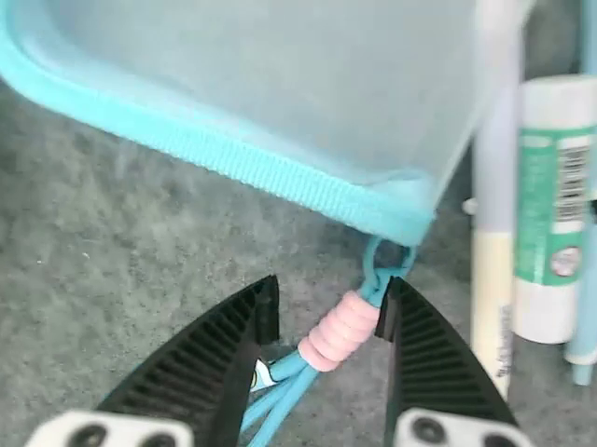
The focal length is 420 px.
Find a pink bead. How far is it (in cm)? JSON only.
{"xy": [338, 333], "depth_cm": 14.6}
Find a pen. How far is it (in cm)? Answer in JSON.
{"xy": [491, 278], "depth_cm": 13.4}
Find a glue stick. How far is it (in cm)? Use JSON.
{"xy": [551, 204], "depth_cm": 12.1}
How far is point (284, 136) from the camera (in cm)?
13.1
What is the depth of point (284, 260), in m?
0.145
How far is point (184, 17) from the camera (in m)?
0.121
